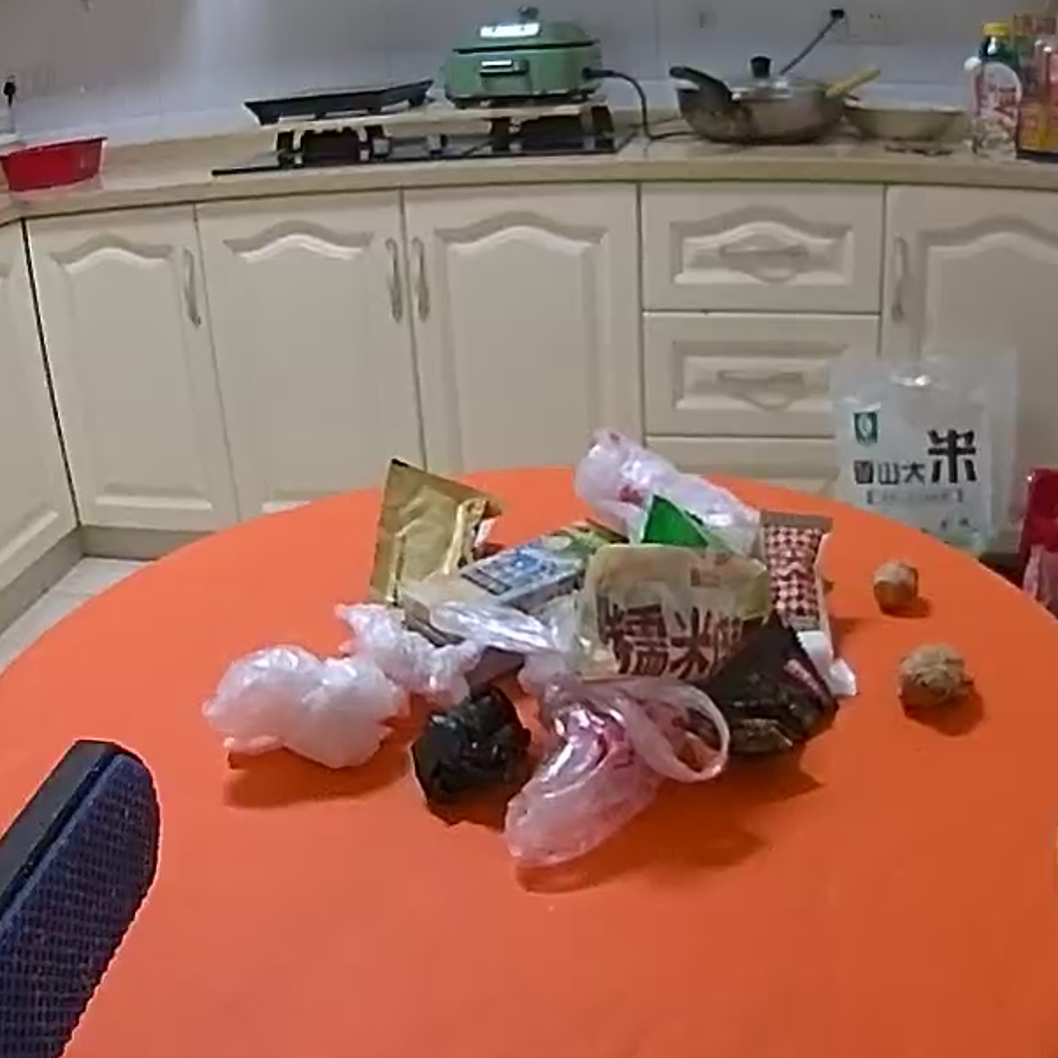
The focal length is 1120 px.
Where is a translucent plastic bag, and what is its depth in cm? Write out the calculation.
Pixel: (623, 739)
Endpoints: (510, 806), (702, 690)
Apparent span = sqrt((702 - 510)**2 + (806 - 690)**2) = 224 px
Physical span ~ 9.2 cm
Distance = focal length * physical span / apparent span = 1120 * 9.2 / 224 = 46.0 cm
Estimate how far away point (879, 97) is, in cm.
203.6
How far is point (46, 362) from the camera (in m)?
2.05
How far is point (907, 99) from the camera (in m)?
2.01
